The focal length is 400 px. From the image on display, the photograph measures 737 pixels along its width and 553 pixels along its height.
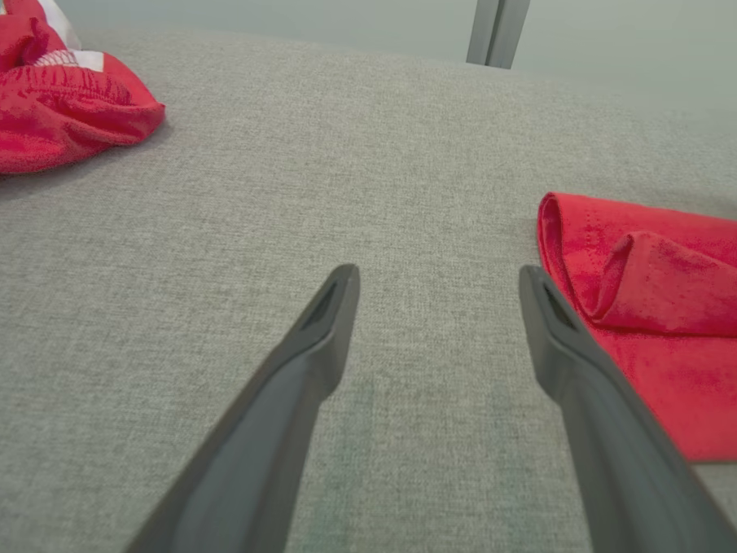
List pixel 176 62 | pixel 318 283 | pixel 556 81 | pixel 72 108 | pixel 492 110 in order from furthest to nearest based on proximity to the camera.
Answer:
pixel 556 81 > pixel 176 62 > pixel 492 110 > pixel 72 108 > pixel 318 283

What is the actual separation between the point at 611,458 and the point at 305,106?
9.80 inches

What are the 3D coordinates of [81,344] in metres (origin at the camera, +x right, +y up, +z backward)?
(-0.098, -0.023, -0.151)

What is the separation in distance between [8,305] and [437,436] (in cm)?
16.2

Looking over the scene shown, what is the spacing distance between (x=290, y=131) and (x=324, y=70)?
0.096 m

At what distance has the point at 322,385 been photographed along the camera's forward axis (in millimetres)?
83

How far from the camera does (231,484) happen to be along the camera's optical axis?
62 mm

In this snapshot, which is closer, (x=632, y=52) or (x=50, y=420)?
(x=50, y=420)

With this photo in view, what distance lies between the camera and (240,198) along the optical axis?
7.69 inches

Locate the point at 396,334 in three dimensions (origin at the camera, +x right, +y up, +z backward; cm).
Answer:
(1.1, -2.2, -15.3)

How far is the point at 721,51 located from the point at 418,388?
2.618 feet

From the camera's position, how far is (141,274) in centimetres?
16.8

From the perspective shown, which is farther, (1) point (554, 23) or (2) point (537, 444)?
(1) point (554, 23)

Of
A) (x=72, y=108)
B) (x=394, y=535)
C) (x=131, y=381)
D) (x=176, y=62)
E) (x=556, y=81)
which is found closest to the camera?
(x=394, y=535)

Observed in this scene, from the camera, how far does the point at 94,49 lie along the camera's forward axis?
0.993 feet

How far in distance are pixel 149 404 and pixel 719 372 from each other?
0.675 feet

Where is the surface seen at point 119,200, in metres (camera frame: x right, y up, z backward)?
(-0.111, 0.034, -0.193)

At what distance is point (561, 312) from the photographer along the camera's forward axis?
0.084 metres

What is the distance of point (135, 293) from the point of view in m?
0.163

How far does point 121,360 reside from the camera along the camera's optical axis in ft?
0.483

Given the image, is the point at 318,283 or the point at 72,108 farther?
the point at 72,108

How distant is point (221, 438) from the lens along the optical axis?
0.066 m

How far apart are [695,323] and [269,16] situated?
66.7 cm
